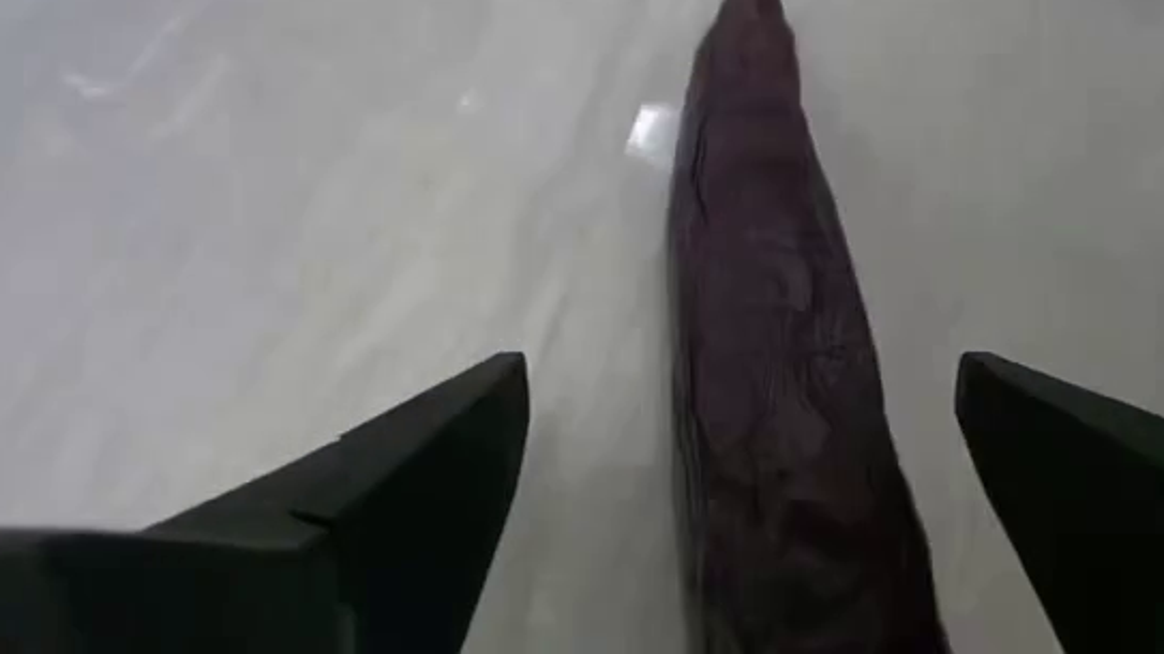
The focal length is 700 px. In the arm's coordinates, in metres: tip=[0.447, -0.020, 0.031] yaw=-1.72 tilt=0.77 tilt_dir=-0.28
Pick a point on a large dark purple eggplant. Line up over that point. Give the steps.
Large dark purple eggplant: at (807, 545)
Spot straight below the gripper: (745, 396)
Offset right in the image ≈ 0.005 m
Offset up in the image ≈ -0.022 m
Image right, in the arm's axes = (cos(yaw), sin(yaw)) = (cos(-1.72), sin(-1.72)) = (-0.149, -0.989)
Image up, in the arm's axes = (-sin(yaw), cos(yaw)) = (0.989, -0.149)
Move = offset right · image right + offset up · image up = 0.005 · (-0.149, -0.989) + (-0.022) · (0.989, -0.149) = (-0.023, -0.002) m
Target = tip + move = (0.447, -0.020) + (-0.023, -0.002) = (0.424, -0.022) m
Distance to move = √((-0.023)² + (-0.002)²) = 0.023 m
Lined up already (within 0.02 m)? 0.023 ≥ 0.02, so no
